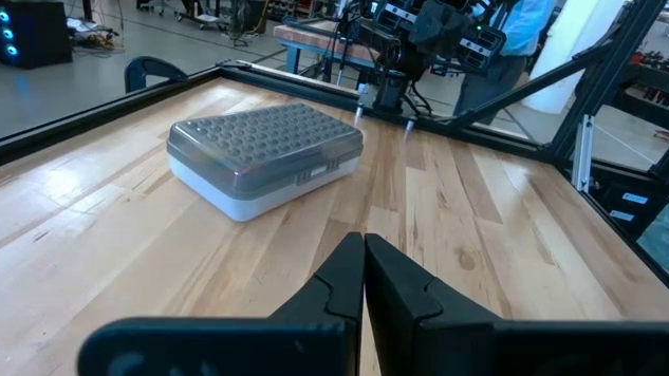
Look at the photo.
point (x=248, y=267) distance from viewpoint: 29 cm
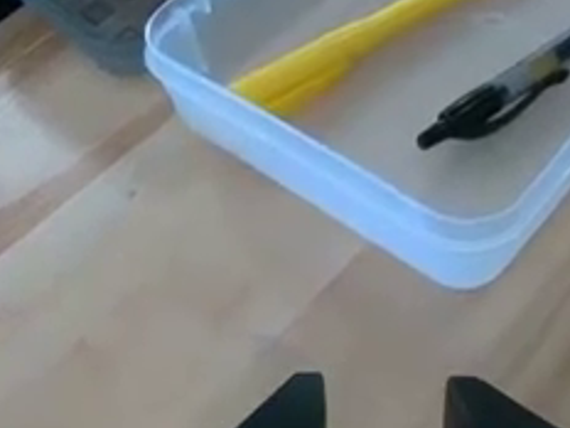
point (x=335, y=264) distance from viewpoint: 23 cm
